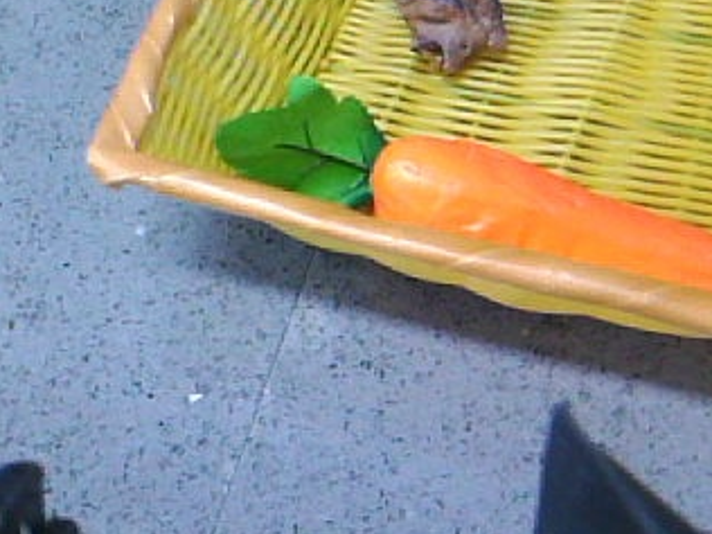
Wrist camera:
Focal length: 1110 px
Estimate depth: point (451, 113). (Unit: inches)
=> 15.7
What is the depth value of point (629, 57)? (Unit: inches)
=> 16.3
Estimate how far from the lens point (149, 465) is. (Unit: inches)
=> 13.4
Tell me the distance from the camera to point (152, 381). (Unit: inches)
=> 14.0
How far back from the lens is point (519, 379)? (Unit: inches)
=> 14.1
